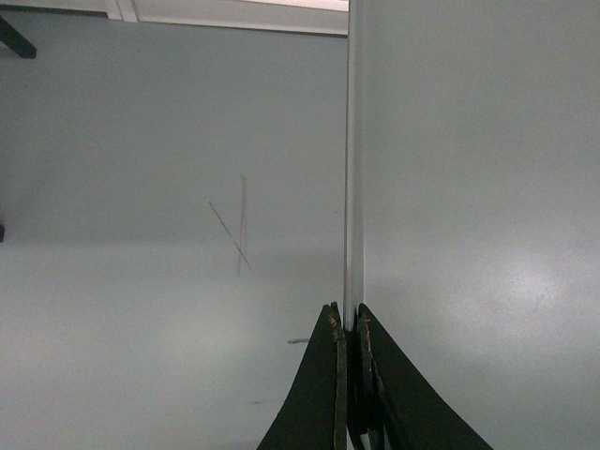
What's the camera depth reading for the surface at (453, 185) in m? 0.123
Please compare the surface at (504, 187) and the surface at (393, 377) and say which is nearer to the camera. surface at (393, 377)
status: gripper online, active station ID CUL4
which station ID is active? The active station ID is CUL4.
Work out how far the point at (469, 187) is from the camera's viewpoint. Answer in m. 0.123
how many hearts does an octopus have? three
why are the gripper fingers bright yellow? They're not, they're black.
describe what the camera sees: A dark two-fingered gripper points at a smooth grey surface with a few thin marks, and a long pale strip runs up from the fingertips.
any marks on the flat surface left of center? Yes, there are a few thin dark lines that look like scratches or pen strokes.
